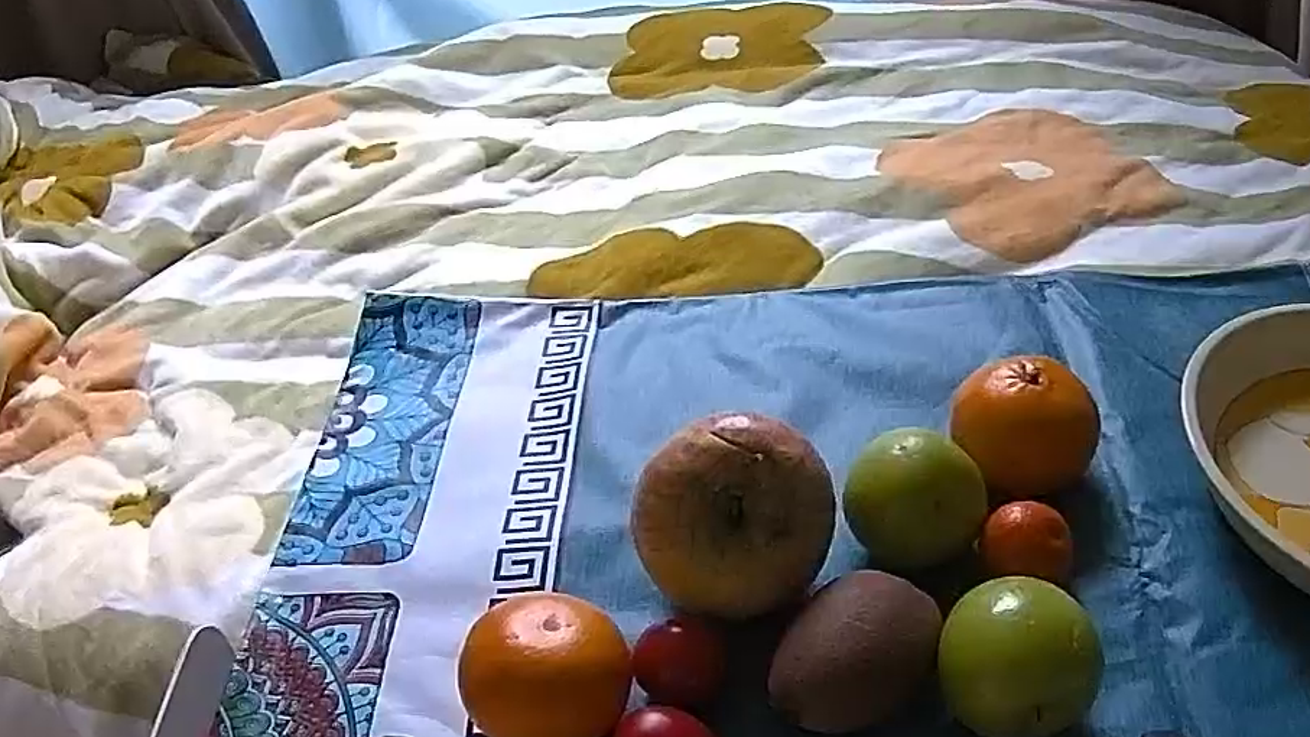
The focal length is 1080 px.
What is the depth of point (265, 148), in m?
1.12
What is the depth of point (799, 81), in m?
1.20
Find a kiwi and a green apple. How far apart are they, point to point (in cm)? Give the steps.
Kiwi: pixel (854, 656), depth ~ 34.7 cm
Green apple: pixel (1014, 643), depth ~ 33.5 cm
Gap in the image plane ~ 5.1 cm
Depth gap = 34.7 - 33.5 = 1.2 cm
Straight-line distance = sqrt(gap in the image plane**2 + depth gap**2) = sqrt(5.1**2 + 1.2**2) = 5.2 cm
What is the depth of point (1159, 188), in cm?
100.1
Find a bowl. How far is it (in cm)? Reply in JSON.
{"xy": [1264, 343], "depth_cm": 47.3}
